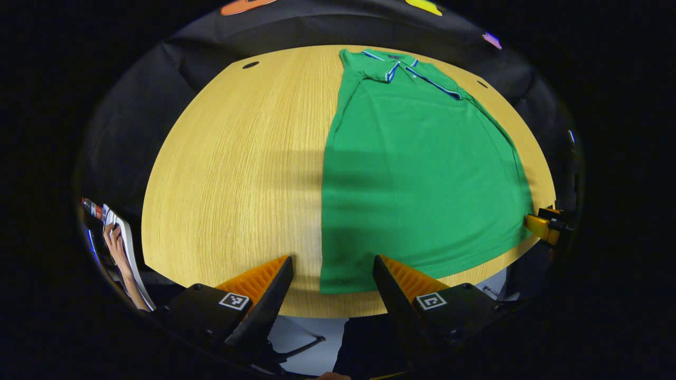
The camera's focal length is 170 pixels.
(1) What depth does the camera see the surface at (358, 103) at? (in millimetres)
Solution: approx. 222mm
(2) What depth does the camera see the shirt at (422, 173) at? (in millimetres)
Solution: approx. 178mm
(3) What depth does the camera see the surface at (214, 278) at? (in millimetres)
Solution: approx. 134mm
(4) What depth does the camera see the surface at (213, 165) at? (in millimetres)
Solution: approx. 180mm
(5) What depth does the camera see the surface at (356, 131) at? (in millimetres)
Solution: approx. 200mm
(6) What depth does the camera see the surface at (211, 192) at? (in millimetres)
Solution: approx. 167mm
